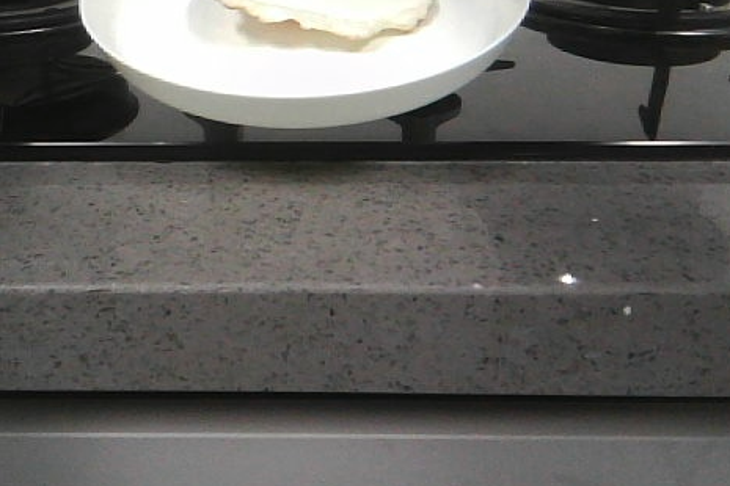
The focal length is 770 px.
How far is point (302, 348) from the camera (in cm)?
23.9
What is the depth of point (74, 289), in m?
0.23
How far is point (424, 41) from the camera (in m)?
0.31
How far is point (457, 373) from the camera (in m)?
0.24
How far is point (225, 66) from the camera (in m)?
0.30
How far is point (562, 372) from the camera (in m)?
0.24
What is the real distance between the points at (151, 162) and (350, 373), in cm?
12.1
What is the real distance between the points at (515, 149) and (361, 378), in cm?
11.9
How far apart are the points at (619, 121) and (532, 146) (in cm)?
60.3
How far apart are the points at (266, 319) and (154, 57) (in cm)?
12.6
